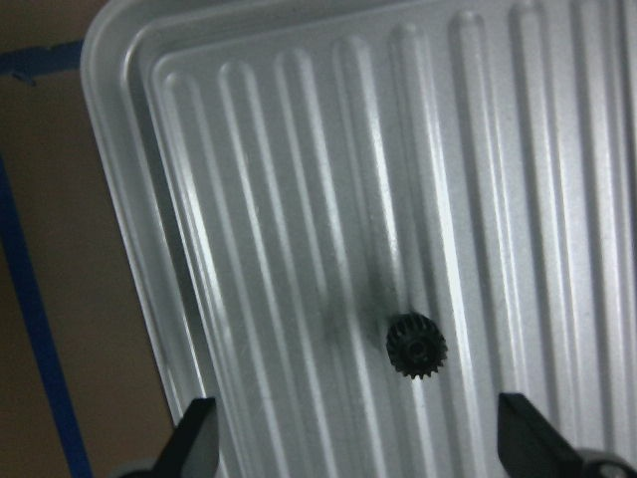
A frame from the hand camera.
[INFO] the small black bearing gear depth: 6.7 in
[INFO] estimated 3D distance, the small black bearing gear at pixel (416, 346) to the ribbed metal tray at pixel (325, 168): 2.9 in
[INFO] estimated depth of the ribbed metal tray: 6.6 in
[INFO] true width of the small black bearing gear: 0.8 in
